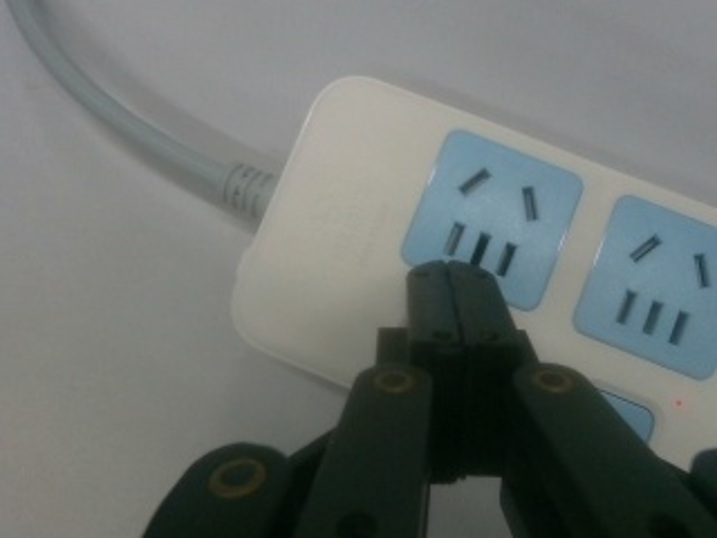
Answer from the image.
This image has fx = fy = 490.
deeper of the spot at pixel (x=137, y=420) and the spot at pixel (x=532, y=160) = the spot at pixel (x=137, y=420)
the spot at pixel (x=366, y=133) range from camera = 115 millimetres
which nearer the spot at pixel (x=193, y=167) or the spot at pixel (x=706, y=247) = the spot at pixel (x=706, y=247)
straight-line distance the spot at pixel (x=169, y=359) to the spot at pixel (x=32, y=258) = 52 millimetres
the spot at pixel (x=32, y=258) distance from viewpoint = 153 millimetres
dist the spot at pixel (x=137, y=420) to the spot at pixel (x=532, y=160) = 130 millimetres
